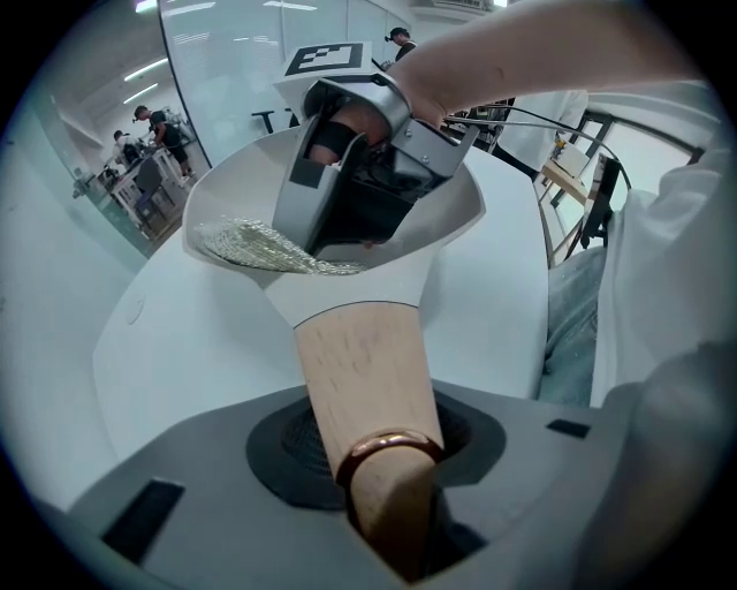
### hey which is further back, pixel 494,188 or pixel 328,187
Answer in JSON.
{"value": "pixel 494,188"}

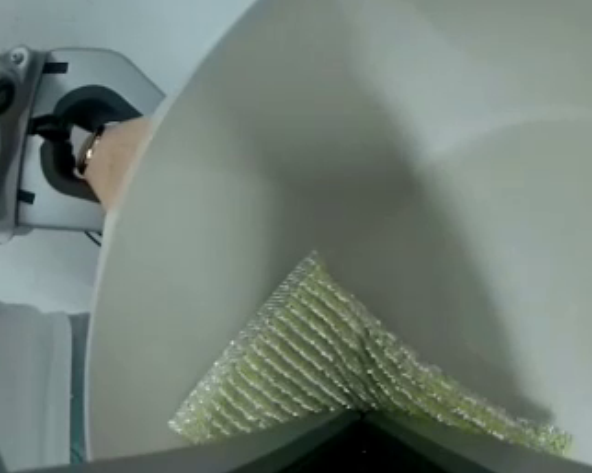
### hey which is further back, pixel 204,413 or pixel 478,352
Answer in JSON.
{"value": "pixel 204,413"}

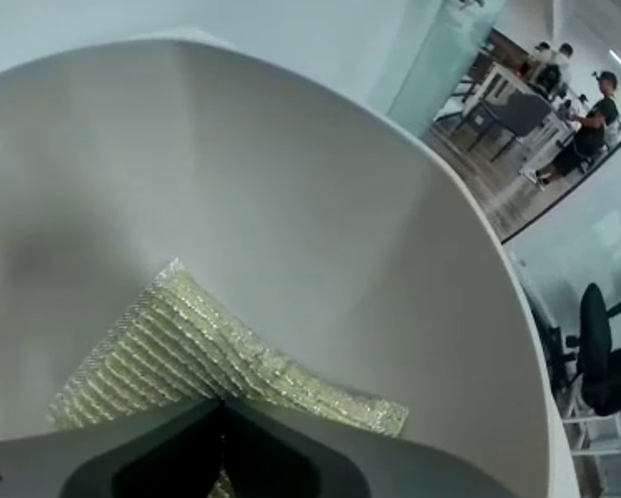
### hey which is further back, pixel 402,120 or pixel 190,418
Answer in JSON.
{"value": "pixel 402,120"}

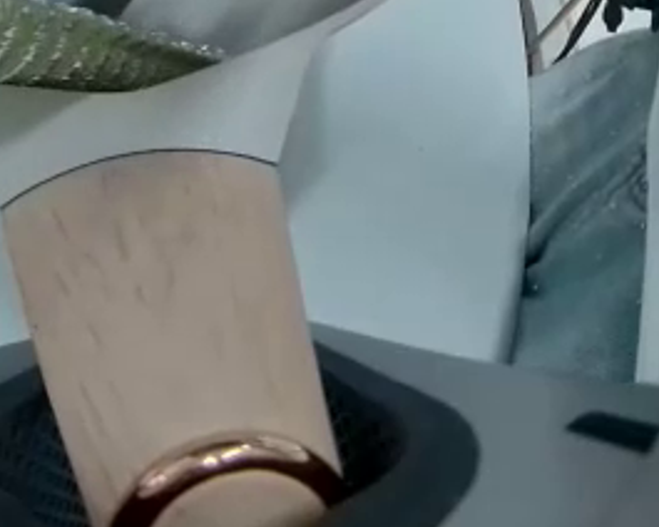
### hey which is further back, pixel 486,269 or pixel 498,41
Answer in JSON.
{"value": "pixel 498,41"}

